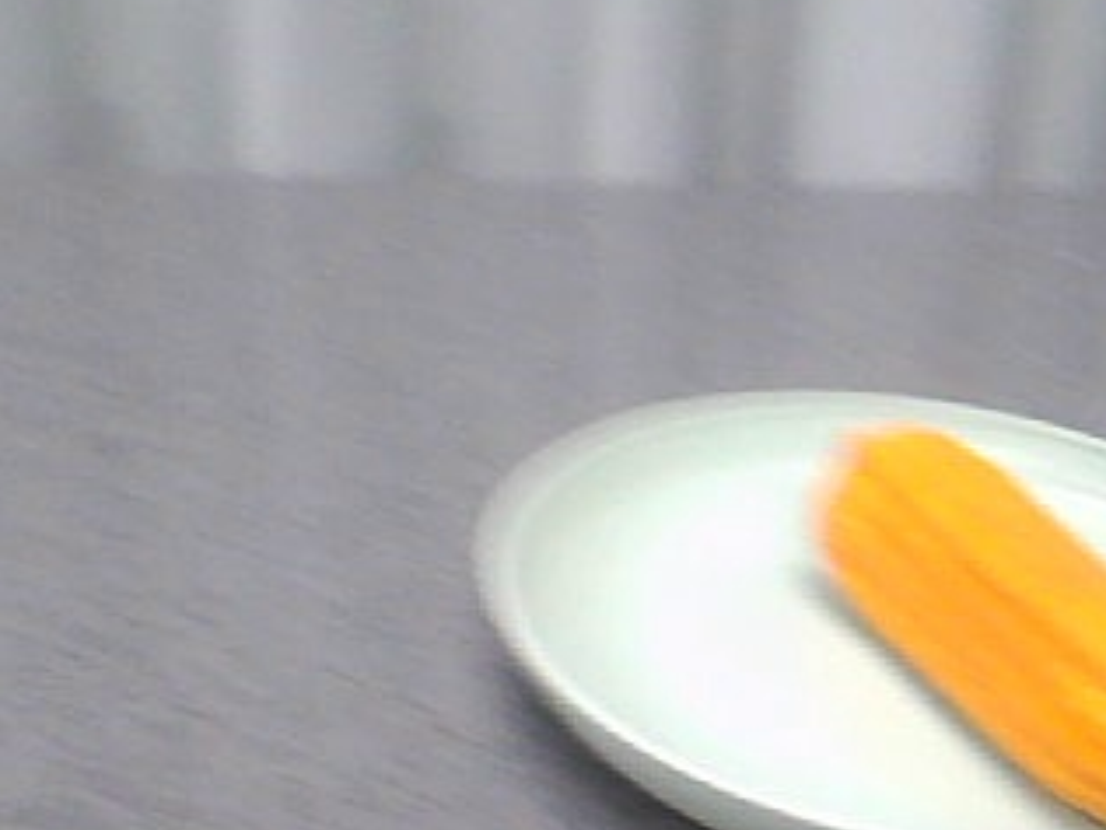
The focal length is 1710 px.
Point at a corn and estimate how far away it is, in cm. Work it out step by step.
Pixel: (1062, 663)
Opposite edges: (966, 720), (1104, 566)
Apparent size = √((1104 − 966)² + (720 − 566)²) = 207 px
Physical size ≈ 4.3 cm
Depth = focal length × physical size ÷ apparent size = 1710 × 4.3 ÷ 207 = 35.5 cm
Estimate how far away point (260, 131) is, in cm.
68.7
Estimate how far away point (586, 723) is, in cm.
32.3
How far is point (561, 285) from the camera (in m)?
0.612
